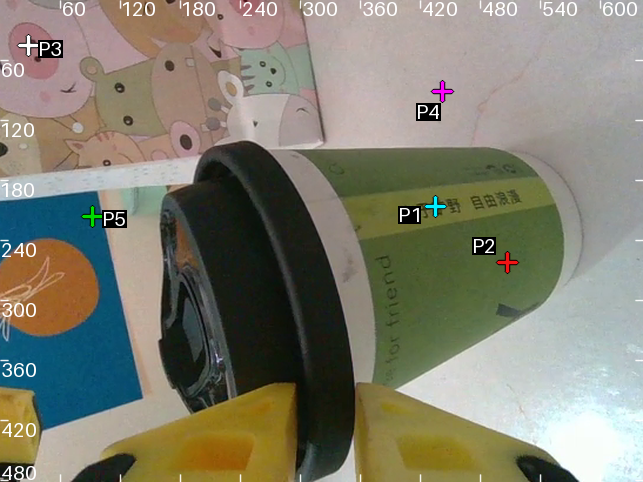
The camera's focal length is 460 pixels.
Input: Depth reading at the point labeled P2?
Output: 12.8 cm
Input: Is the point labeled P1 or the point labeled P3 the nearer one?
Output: the point labeled P1
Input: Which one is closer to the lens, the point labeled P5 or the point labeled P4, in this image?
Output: the point labeled P4
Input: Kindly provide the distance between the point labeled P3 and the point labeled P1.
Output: 22.3 cm
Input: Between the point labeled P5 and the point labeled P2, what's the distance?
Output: 82.5 cm
